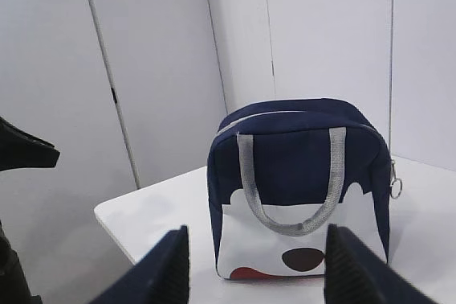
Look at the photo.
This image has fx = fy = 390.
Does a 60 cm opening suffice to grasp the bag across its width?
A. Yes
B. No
A. Yes
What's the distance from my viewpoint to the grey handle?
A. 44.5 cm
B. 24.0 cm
A. 44.5 cm
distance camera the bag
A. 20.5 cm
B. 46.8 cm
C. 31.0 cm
B. 46.8 cm
